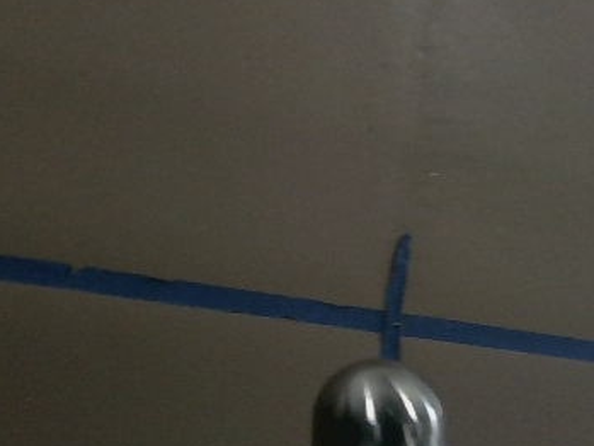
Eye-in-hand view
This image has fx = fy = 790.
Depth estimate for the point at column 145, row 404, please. 30.9cm.
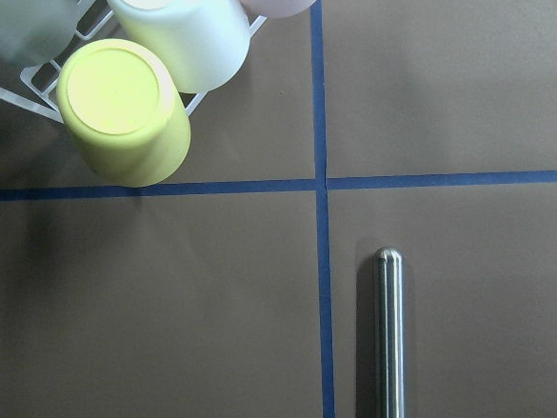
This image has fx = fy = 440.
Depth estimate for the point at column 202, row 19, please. 23.1cm.
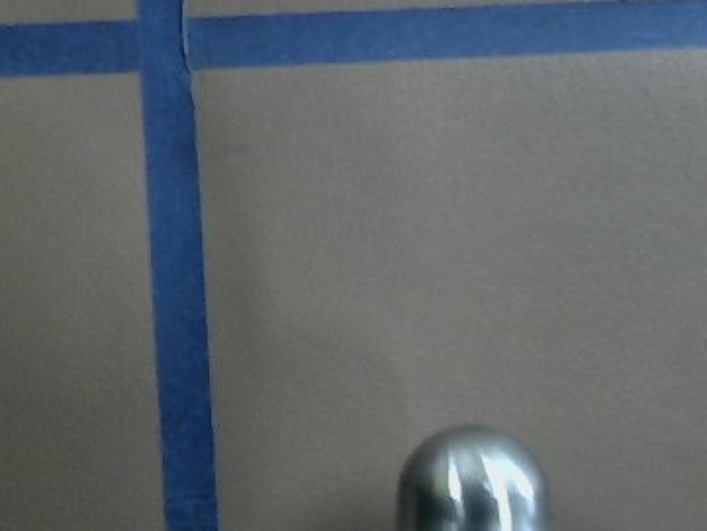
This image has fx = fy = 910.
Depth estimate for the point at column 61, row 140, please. 17.1cm.
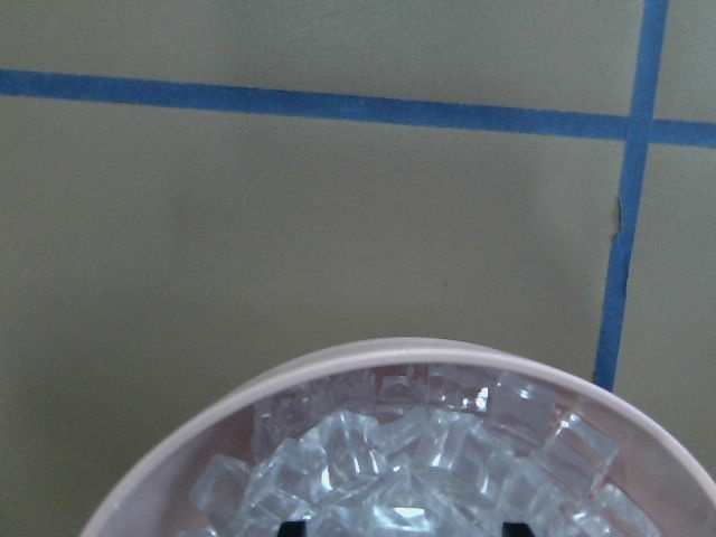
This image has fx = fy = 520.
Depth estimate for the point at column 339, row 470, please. 17.3cm.
